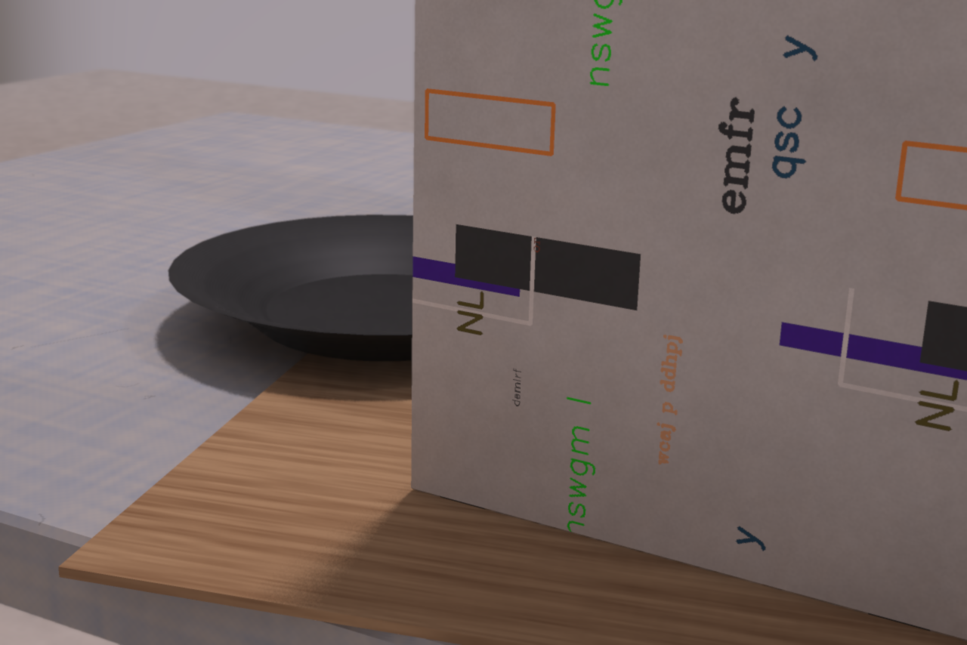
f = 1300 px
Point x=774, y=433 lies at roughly 28 centimeters from the camera.
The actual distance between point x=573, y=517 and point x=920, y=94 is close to 13 centimeters.
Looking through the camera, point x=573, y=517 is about 31 centimeters away.
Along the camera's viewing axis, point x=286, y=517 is 32 centimeters out.
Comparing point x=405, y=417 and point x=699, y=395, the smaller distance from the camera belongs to point x=699, y=395.
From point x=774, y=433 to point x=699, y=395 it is 2 centimeters.
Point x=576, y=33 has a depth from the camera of 28 centimeters.
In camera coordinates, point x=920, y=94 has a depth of 25 centimeters.
